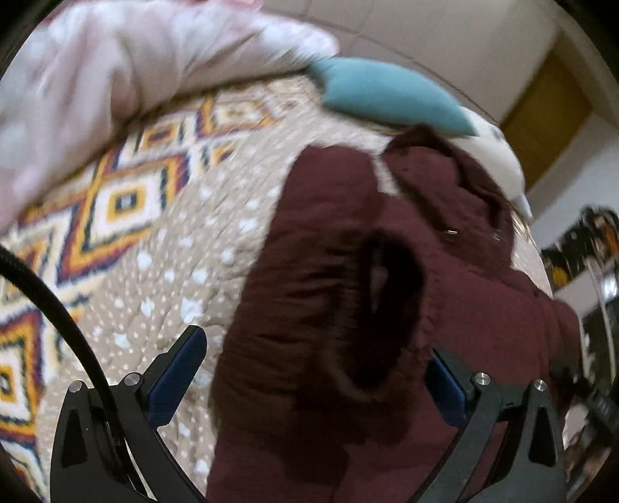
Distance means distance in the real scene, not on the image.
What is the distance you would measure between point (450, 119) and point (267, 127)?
46.4cm

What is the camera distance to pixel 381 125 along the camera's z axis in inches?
19.87

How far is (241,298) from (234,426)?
7.4 cm

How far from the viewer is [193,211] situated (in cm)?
19.6

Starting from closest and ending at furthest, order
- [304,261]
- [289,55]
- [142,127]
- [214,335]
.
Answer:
[304,261] → [214,335] → [142,127] → [289,55]

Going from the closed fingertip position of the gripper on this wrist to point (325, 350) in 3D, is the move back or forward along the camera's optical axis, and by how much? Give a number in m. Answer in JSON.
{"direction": "back", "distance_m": 0.021}

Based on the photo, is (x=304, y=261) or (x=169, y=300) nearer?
(x=304, y=261)

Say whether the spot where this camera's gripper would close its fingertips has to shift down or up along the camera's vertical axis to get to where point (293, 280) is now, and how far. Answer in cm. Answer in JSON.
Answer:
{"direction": "up", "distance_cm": 2.3}

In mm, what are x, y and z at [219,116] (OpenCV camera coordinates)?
(-143, -228, 316)

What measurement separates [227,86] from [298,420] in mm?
573

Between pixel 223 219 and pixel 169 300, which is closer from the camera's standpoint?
pixel 169 300

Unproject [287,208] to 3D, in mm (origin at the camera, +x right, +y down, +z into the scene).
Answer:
(-12, -29, 137)

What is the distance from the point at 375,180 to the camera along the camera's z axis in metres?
0.141

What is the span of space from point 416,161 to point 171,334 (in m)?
0.366

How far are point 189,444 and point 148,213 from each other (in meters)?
0.194

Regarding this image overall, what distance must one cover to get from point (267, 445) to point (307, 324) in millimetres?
71

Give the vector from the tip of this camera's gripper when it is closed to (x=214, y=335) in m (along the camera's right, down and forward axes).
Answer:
(-0.063, 0.018, 0.017)

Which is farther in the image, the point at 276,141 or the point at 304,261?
the point at 276,141

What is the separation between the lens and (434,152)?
31.0cm

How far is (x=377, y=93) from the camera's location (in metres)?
0.409

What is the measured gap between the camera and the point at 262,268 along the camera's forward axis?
12.6 centimetres

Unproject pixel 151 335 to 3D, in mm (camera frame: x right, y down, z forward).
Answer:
(-105, 52, 130)

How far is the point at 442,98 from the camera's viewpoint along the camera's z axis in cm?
43.2

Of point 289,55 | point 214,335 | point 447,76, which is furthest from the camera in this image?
point 447,76

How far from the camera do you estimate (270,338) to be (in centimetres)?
11.1

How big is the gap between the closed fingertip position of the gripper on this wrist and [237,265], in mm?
81

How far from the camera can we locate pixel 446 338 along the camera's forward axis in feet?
0.469
